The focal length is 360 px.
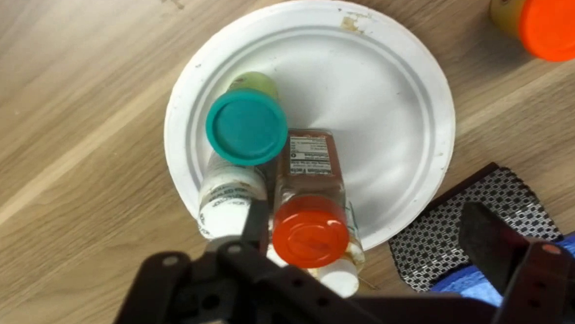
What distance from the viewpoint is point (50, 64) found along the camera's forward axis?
261 millimetres

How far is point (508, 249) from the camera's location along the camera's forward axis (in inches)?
4.85

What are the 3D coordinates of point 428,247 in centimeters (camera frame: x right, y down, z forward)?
(11.3, 6.9, 28.6)

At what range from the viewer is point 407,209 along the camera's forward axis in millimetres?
302

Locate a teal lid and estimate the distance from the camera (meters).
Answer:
(247,128), 0.226 meters

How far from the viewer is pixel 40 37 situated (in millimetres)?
252

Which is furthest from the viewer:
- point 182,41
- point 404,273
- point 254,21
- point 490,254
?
point 404,273

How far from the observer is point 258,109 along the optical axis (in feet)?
0.717

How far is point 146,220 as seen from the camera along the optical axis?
332 mm

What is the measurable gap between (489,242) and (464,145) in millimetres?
176

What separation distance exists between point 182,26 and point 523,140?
10.88 inches

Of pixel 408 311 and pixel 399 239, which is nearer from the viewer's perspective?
pixel 408 311

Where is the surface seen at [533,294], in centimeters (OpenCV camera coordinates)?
(6.0, 3.2, 8.6)

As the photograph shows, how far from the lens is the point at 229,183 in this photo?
227 mm

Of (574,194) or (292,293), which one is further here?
(574,194)

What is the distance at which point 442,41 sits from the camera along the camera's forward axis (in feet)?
0.816

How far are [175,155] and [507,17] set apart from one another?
238 mm

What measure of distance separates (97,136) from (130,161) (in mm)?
31
